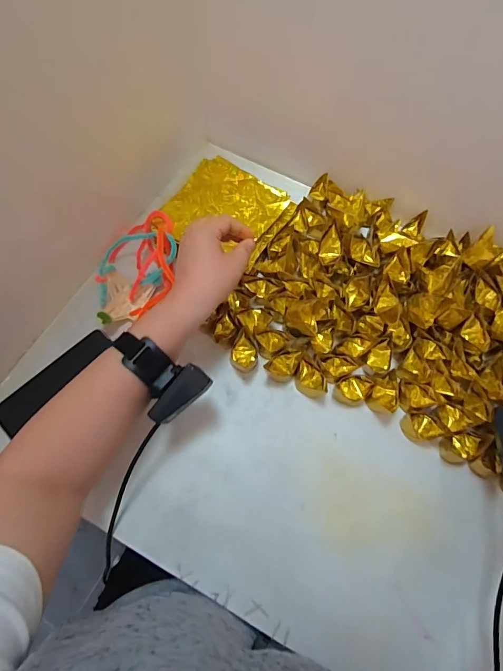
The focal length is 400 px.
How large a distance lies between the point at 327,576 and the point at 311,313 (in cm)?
30.5

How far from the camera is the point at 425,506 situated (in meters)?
0.48

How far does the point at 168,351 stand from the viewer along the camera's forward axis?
418mm

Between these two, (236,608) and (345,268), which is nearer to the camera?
(236,608)

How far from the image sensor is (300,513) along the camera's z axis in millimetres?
473

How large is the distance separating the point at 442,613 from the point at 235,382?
34.2 centimetres

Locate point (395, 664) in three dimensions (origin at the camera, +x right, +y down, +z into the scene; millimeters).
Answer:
(148, 337, 413)

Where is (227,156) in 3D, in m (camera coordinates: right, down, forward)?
(-0.038, -0.285, 0.640)

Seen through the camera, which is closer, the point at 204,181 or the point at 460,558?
the point at 460,558

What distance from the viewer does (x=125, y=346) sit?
1.329 feet

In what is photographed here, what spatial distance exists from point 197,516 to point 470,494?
0.33 meters

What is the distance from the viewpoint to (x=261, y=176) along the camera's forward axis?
64.2 centimetres

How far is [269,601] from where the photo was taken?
0.43 m

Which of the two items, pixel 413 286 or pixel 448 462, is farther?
pixel 413 286

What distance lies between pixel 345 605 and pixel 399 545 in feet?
0.30

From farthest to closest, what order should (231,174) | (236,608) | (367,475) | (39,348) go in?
(231,174) > (39,348) > (367,475) > (236,608)

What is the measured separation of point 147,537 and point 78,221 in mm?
398

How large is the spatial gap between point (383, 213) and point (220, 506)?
461mm

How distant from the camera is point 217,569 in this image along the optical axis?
44.3 centimetres

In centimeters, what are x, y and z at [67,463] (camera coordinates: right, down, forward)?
(-16.5, 11.5, 36.1)

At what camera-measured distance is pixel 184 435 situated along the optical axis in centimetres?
49.7

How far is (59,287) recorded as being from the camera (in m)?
0.54

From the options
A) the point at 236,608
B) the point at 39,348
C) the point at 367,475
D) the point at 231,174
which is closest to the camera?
the point at 236,608
